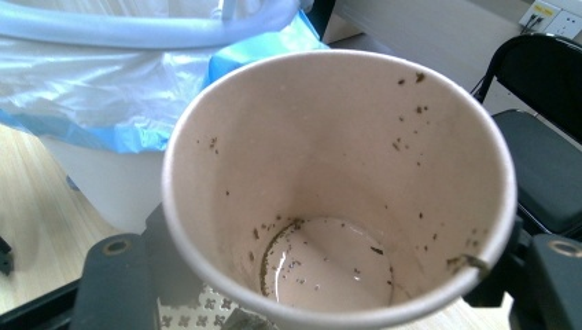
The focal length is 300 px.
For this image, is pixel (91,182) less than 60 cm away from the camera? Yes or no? yes
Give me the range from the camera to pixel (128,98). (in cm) 15.4
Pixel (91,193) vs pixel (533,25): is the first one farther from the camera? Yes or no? no
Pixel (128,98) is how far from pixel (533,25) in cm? 135.2
